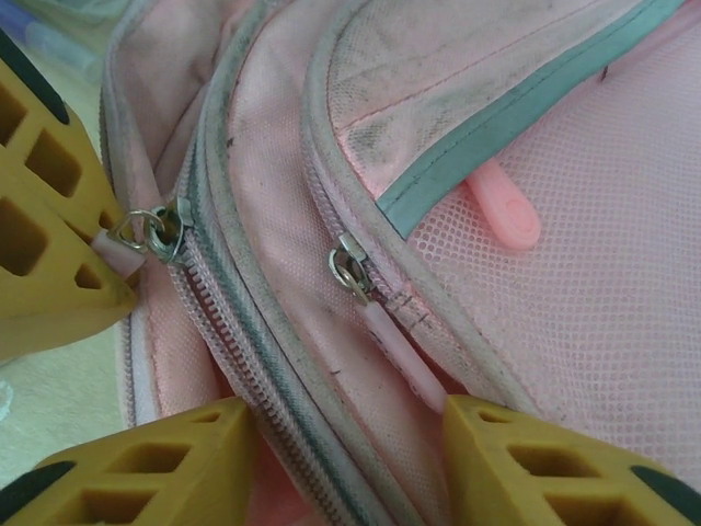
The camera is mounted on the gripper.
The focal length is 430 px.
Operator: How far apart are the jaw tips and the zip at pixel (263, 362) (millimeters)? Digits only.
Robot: 23
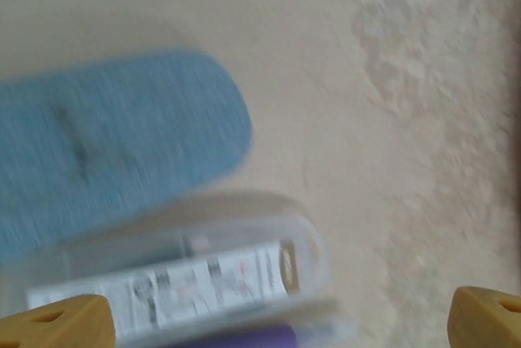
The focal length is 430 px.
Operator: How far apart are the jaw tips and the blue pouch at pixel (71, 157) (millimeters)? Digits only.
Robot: 91
